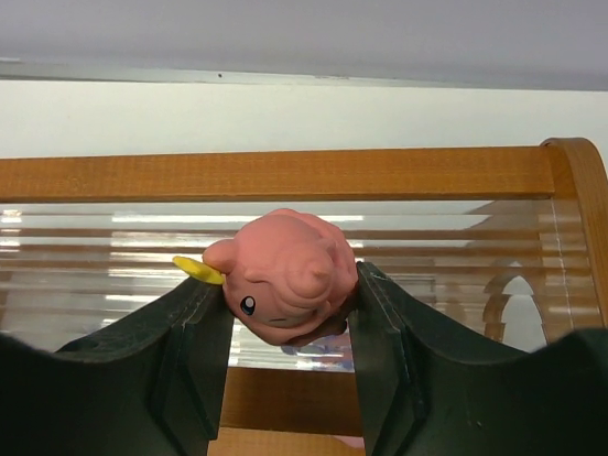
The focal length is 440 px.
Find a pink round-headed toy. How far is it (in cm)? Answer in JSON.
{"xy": [286, 274], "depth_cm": 9.6}
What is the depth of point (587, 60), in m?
0.456
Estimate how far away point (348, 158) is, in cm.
17.4
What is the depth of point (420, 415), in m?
0.069
